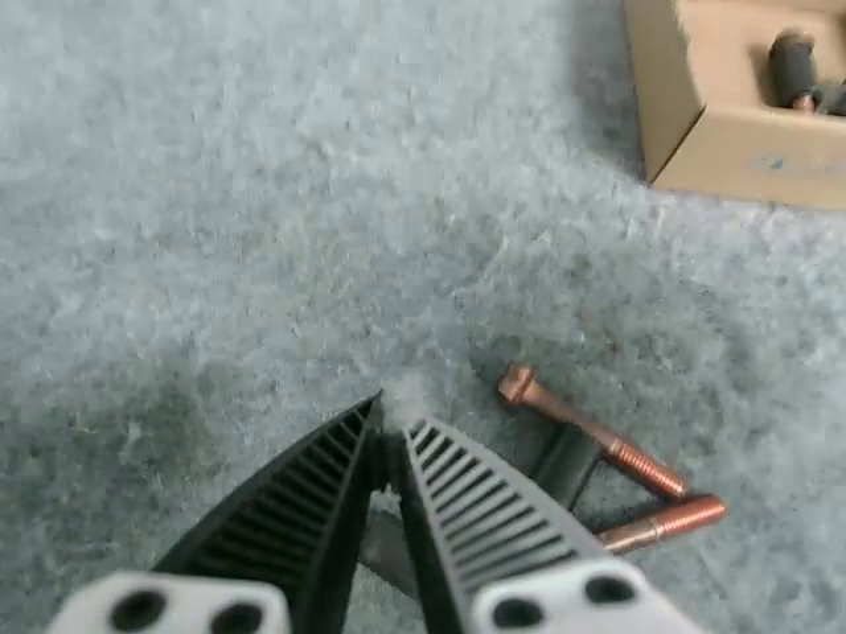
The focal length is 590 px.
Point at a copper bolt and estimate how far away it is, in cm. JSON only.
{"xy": [518, 386], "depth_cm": 21.6}
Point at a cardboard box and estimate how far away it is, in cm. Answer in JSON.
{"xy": [715, 132], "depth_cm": 24.2}
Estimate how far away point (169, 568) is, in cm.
8.0
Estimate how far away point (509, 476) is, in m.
0.101
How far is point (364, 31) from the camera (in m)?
0.314
